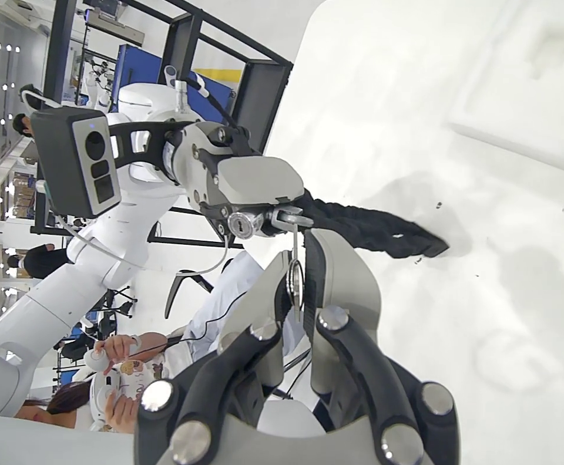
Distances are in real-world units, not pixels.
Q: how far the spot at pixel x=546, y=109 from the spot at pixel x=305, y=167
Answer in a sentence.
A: The estimated distance from the spot at pixel x=305, y=167 to the spot at pixel x=546, y=109 is 16.4 inches.
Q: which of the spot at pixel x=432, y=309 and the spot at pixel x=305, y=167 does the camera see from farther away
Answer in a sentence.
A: Between the spot at pixel x=432, y=309 and the spot at pixel x=305, y=167, the one lying at greater depth is the spot at pixel x=305, y=167.
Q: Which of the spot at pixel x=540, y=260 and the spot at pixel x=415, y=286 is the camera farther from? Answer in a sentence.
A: Ranking the spot at pixel x=540, y=260 and the spot at pixel x=415, y=286 by depth, the farther comes out as the spot at pixel x=415, y=286.
